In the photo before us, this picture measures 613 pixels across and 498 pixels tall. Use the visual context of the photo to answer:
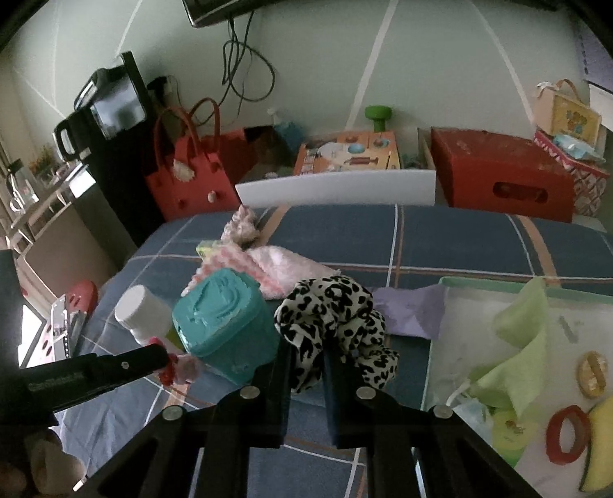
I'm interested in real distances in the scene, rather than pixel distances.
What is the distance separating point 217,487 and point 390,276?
27.6cm

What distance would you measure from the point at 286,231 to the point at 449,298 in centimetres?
26.2

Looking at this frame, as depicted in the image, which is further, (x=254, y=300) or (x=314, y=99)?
(x=314, y=99)

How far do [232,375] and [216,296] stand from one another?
7.6 centimetres

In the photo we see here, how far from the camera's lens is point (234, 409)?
0.06 meters

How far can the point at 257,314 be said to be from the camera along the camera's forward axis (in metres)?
0.20

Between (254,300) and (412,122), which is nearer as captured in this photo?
(254,300)

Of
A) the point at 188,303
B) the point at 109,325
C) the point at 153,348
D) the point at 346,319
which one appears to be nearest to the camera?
the point at 346,319

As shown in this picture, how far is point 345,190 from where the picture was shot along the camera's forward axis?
0.45 metres

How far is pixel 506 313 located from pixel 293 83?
0.72 metres

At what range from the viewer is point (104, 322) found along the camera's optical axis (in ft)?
1.10

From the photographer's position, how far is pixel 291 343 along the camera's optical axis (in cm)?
10.5

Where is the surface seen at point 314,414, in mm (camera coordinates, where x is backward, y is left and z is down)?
(-185, -7, 143)

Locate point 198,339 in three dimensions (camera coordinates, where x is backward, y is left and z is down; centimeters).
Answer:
(-18.0, 8.7, 7.0)

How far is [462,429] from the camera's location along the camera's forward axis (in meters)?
0.05

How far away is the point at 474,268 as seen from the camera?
258 millimetres

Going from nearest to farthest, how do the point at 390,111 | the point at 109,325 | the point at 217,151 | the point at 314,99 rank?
the point at 109,325 → the point at 217,151 → the point at 390,111 → the point at 314,99

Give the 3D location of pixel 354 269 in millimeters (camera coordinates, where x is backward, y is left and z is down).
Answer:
(-304, -59, 25)

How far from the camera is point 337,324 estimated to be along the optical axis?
0.11 m

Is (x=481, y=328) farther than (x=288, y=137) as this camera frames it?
No

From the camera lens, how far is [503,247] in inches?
10.62

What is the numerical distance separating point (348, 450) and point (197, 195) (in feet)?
2.02

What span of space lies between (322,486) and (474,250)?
317 millimetres
